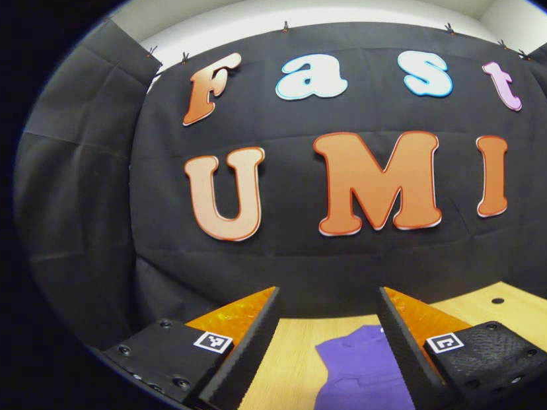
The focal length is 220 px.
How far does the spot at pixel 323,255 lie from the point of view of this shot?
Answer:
I'd say 71.2 centimetres.
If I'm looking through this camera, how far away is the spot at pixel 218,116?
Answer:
It's 77.1 centimetres away.
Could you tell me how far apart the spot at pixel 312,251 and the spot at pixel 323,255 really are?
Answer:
4.2 centimetres or so.
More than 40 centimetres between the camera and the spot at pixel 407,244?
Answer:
yes
